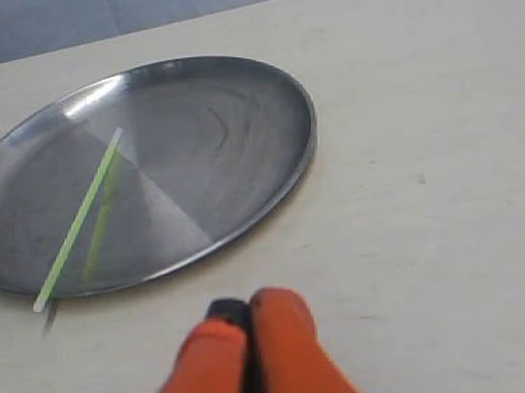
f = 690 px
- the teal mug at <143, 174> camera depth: Teal mug not visible.
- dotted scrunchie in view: No.
